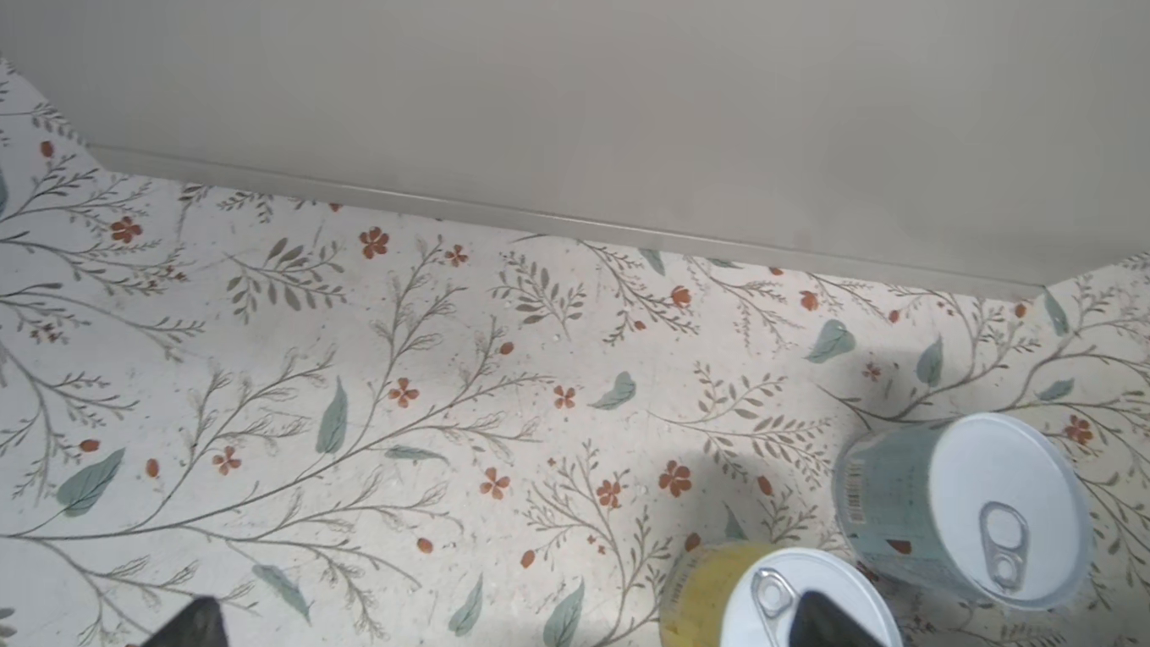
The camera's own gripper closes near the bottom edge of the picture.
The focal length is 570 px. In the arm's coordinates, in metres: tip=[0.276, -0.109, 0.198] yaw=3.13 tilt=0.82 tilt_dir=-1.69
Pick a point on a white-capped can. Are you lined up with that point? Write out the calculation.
White-capped can: at (958, 496)
Where the gripper would land if lowered vertically: (454, 560)
Error right in the picture: about 0.212 m
Error up in the picture: about 0.024 m
Picture right, in the arm's axes = (cos(yaw), sin(yaw)) = (cos(3.13), sin(3.13)) = (-1.000, 0.012)
Picture up, in the arm's axes = (-sin(yaw), cos(yaw)) = (-0.012, -1.000)
Move = error right * picture right + error up * picture up = 0.212 * (-1.000, 0.012) + 0.024 * (-0.012, -1.000) = (-0.212, -0.021) m
Target = tip + move = (0.276, -0.109) + (-0.212, -0.021) = (0.064, -0.130) m
Length of the move = sqrt((-0.212)^2 + (-0.021)^2) = 0.213 m
Lined up (within 0.02 m)? 0.213 >= 0.02, so no
